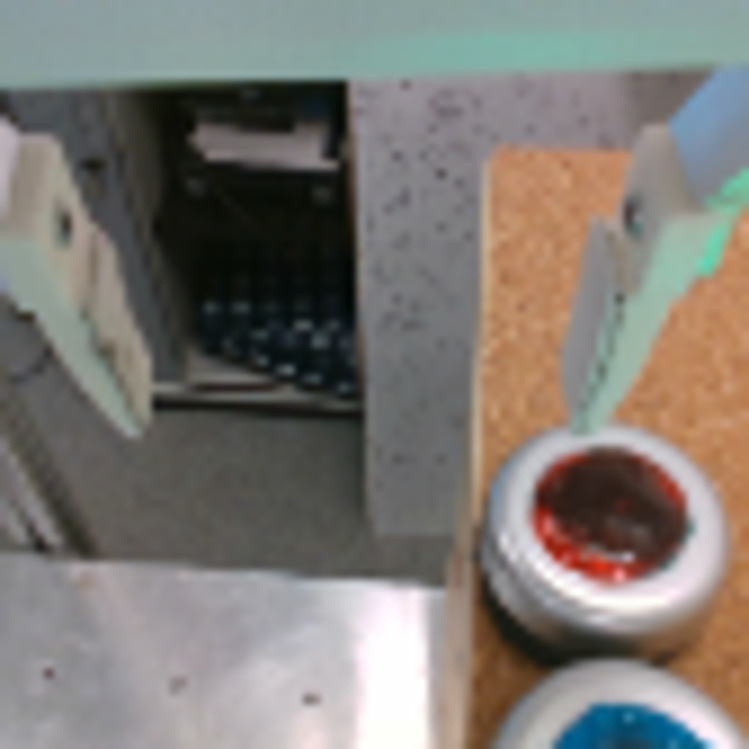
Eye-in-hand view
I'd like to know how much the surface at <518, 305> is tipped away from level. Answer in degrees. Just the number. 0
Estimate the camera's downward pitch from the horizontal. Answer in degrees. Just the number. 51
